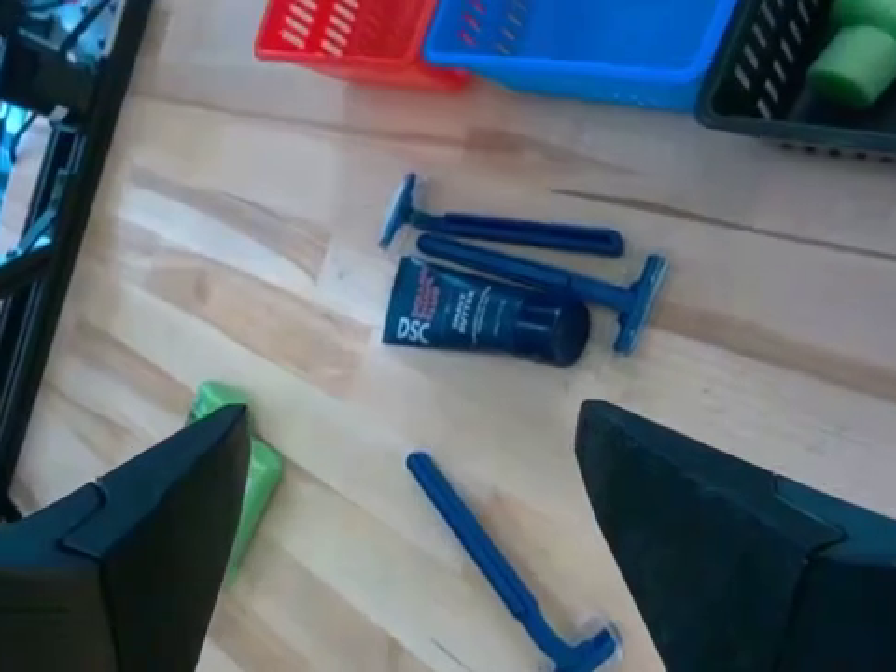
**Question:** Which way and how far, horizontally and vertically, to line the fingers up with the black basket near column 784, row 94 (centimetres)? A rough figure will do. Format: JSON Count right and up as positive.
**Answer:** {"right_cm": 14, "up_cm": 6}

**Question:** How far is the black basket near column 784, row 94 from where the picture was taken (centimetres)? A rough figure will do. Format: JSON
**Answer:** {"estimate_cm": 21}

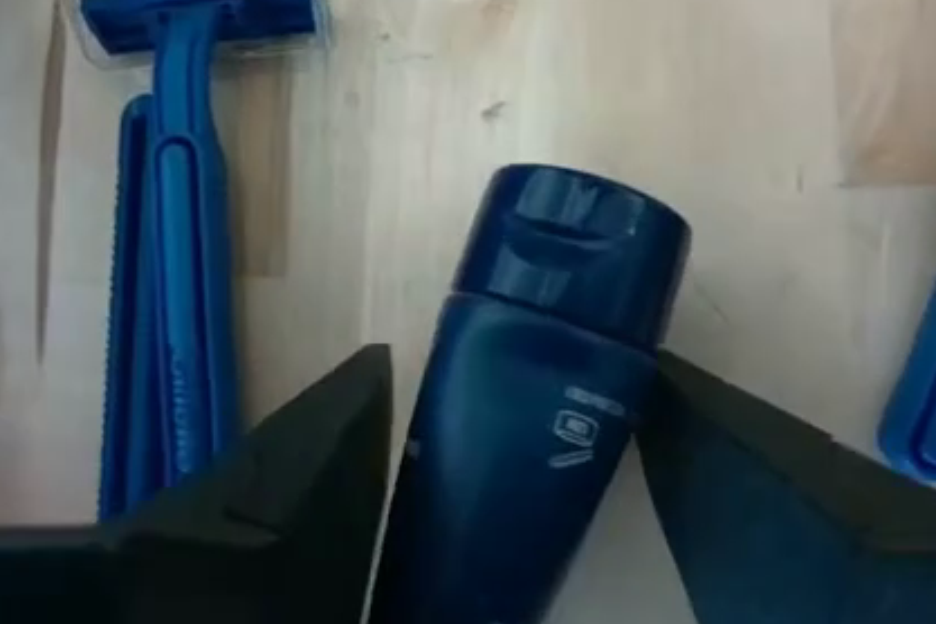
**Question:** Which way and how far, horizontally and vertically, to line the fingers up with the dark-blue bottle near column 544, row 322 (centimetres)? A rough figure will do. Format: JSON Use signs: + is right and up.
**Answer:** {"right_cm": 0, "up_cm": 2}

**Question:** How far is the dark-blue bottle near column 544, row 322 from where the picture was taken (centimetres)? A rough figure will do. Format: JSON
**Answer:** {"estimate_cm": 8}

